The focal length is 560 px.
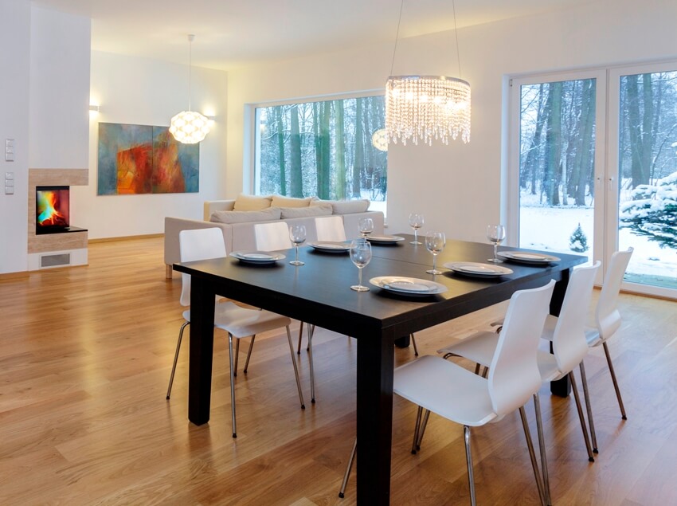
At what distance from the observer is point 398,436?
2551mm

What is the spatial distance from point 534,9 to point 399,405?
4.69 m

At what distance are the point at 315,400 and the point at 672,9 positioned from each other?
190 inches

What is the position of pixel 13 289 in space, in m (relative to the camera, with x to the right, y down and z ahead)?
(-3.14, 0.35, 5.39)

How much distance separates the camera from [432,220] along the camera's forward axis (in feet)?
22.8

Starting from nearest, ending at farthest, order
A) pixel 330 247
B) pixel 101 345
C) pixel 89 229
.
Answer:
pixel 330 247 < pixel 101 345 < pixel 89 229

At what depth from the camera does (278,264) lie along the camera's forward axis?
2.77 m

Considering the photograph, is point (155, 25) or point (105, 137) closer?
point (155, 25)

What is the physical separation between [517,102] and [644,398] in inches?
162

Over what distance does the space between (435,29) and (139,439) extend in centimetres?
572

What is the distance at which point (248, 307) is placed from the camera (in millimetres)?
4934

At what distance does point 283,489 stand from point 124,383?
1405mm

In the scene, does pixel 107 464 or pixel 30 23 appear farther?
pixel 30 23

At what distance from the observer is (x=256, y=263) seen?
2.74 m

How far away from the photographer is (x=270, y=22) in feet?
21.2

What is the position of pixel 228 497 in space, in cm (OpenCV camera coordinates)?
(-40, 90, 205)

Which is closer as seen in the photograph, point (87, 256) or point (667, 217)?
point (667, 217)

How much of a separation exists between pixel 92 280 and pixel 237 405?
3707mm

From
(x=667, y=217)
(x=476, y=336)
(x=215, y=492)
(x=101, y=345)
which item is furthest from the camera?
(x=667, y=217)

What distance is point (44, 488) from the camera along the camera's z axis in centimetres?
209

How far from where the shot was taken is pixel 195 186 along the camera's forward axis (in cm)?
944

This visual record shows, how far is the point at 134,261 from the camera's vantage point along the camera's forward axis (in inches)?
273

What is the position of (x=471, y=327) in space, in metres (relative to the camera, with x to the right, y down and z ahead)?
(1.04, 0.58, 4.37)
